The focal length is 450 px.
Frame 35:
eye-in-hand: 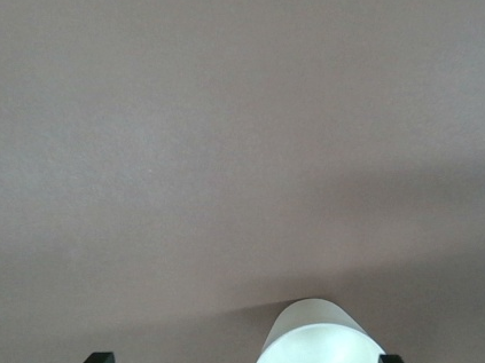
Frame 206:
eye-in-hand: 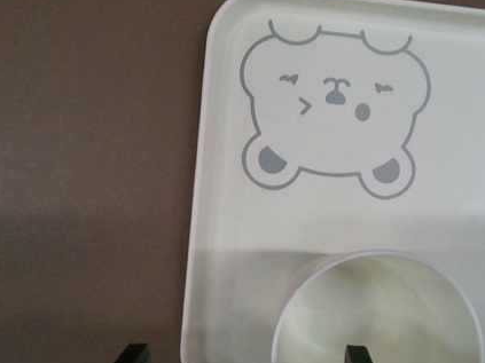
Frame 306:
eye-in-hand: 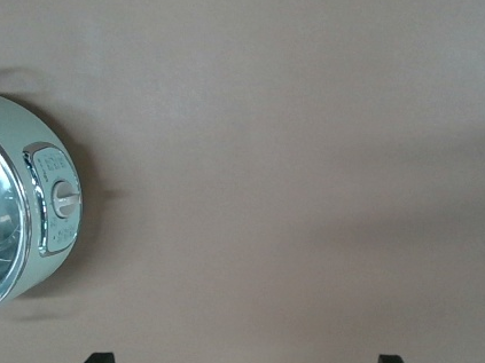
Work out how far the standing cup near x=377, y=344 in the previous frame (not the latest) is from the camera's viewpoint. 22.7cm.
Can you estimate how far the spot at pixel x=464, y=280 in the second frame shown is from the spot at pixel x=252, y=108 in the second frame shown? 14.9cm.
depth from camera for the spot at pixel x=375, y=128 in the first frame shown 29.4cm.
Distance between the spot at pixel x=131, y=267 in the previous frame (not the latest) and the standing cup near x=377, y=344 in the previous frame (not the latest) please 13.8cm.
